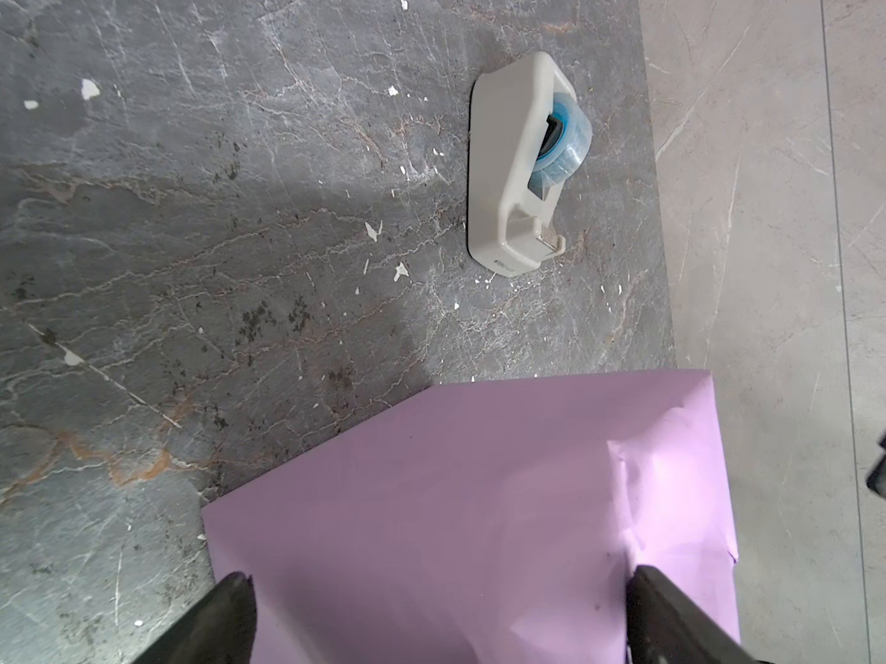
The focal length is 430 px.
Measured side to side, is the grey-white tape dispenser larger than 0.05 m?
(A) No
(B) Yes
(B) Yes
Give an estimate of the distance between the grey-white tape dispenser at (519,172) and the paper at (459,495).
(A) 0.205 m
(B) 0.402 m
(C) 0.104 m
(A) 0.205 m
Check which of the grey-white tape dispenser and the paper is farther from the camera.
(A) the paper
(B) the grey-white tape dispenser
(B) the grey-white tape dispenser
